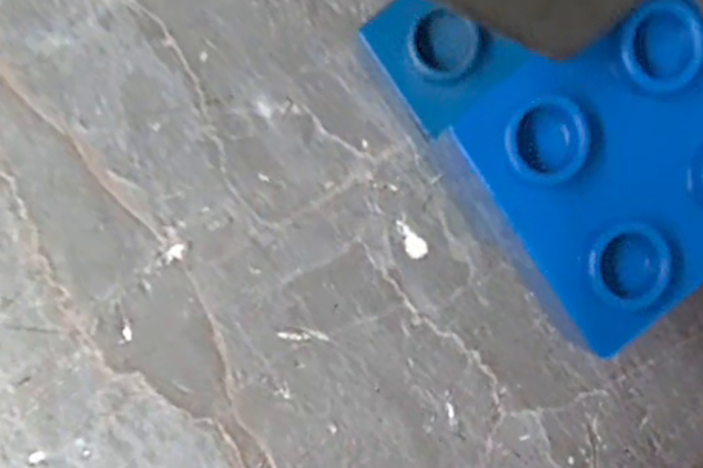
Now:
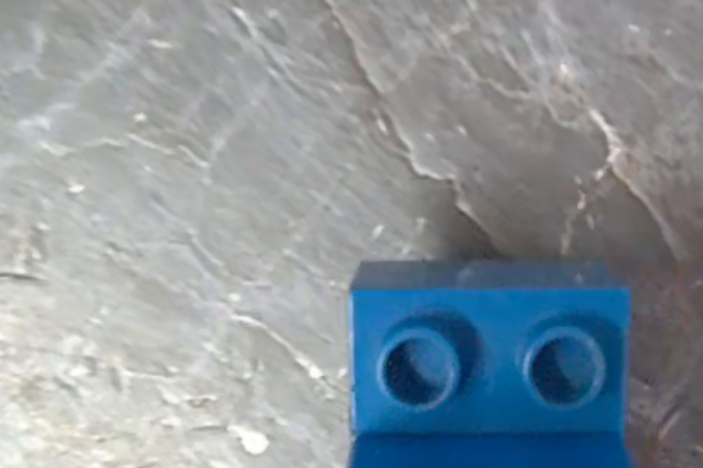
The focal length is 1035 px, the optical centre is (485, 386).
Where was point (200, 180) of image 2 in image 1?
out of view
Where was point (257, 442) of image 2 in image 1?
[418, 246]
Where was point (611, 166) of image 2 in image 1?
out of view
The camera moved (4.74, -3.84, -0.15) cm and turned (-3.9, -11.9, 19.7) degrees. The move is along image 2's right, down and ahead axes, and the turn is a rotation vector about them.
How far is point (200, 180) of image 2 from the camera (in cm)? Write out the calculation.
Same point in image 1: out of view, so can't triangulate
Estimated depth ≈ 14.7 cm
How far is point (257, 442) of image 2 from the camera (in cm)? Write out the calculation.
Same point in image 1: (418, 246)
Lens distortion: small, but non-square pixels can throw off triangulation
Estimated depth ≈ 15.3 cm
